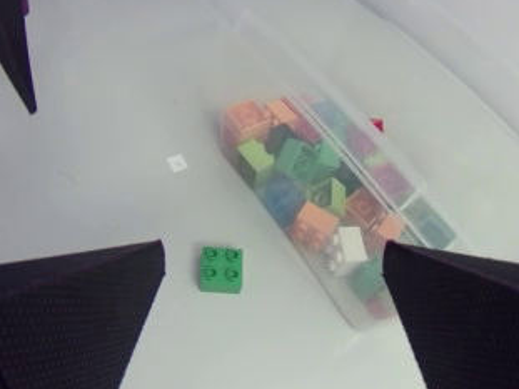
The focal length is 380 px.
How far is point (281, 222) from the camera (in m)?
0.323
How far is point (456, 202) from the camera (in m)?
0.331
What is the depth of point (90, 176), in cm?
32.3
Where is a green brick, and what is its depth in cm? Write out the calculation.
Position in the image: (222, 269)
Edge pixels: (197, 269), (242, 269)
Size in pixels = 242 - 197 = 45 px
Physical size ~ 3.4 cm
Depth = focal length * physical size / size in pixels = 380 * 3.4 / 45 = 28.7 cm
